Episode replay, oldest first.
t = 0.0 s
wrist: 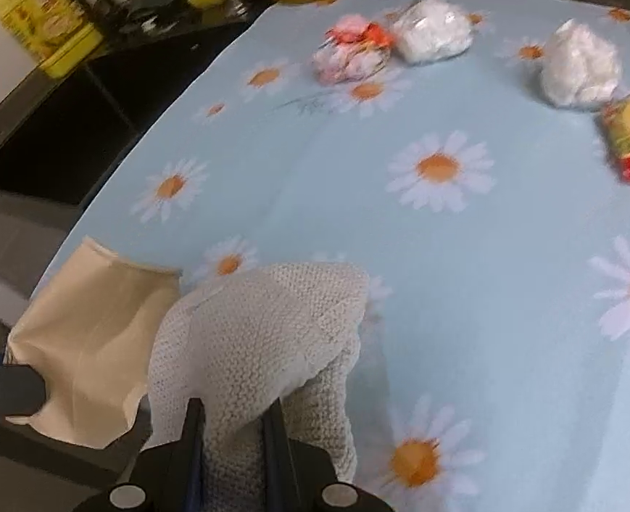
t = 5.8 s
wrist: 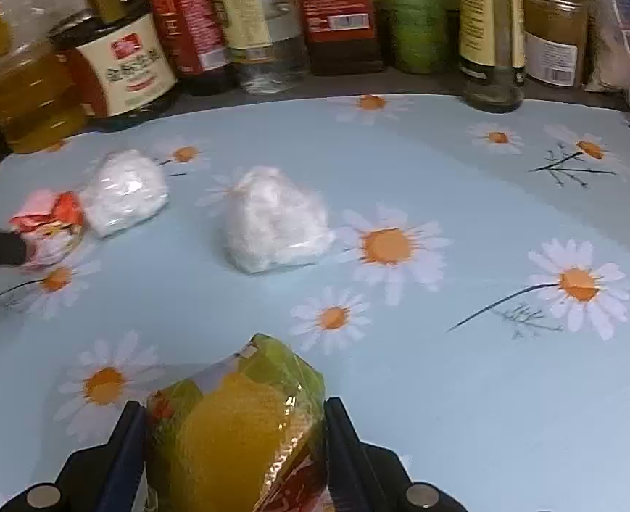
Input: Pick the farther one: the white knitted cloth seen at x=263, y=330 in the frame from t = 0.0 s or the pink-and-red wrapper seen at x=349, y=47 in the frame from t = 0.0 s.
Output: Depth comparison of the white knitted cloth seen at x=263, y=330 in the frame from t = 0.0 s and the pink-and-red wrapper seen at x=349, y=47 in the frame from t = 0.0 s: the farther is the pink-and-red wrapper.
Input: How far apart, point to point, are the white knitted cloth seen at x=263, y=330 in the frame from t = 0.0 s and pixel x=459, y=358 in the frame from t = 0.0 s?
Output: Between the white knitted cloth seen at x=263, y=330 in the frame from t = 0.0 s and pixel x=459, y=358 in the frame from t = 0.0 s, the distance is 0.099 m.
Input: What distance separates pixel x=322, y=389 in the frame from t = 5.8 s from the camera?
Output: The distance from the camera to pixel x=322, y=389 in the frame from t = 5.8 s comes out to 0.115 m.
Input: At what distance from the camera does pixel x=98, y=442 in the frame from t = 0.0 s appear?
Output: Pixel x=98, y=442 in the frame from t = 0.0 s is at a depth of 0.147 m.
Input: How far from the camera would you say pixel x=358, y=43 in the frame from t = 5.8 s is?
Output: The depth at pixel x=358, y=43 in the frame from t = 5.8 s is 0.359 m.
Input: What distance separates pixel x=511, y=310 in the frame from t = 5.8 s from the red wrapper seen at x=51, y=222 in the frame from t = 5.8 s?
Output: The distance of pixel x=511, y=310 in the frame from t = 5.8 s from the red wrapper seen at x=51, y=222 in the frame from t = 5.8 s is about 0.274 m.
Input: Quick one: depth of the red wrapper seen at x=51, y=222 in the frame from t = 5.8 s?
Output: The estimated depth of the red wrapper seen at x=51, y=222 in the frame from t = 5.8 s from the camera is 0.253 m.
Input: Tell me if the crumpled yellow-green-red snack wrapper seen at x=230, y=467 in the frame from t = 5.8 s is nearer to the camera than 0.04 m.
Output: No
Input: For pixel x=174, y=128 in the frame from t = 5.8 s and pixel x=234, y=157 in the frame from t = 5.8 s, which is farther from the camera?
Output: Of pixel x=174, y=128 in the frame from t = 5.8 s and pixel x=234, y=157 in the frame from t = 5.8 s, the one with the larger depth is pixel x=174, y=128 in the frame from t = 5.8 s.
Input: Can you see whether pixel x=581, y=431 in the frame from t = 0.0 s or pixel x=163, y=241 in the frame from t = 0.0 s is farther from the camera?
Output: Of pixel x=581, y=431 in the frame from t = 0.0 s and pixel x=163, y=241 in the frame from t = 0.0 s, the one sitting further away is pixel x=163, y=241 in the frame from t = 0.0 s.
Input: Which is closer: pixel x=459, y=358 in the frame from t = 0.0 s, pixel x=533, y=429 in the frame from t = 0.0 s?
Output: For pixel x=459, y=358 in the frame from t = 0.0 s versus pixel x=533, y=429 in the frame from t = 0.0 s, closer to the camera is pixel x=533, y=429 in the frame from t = 0.0 s.
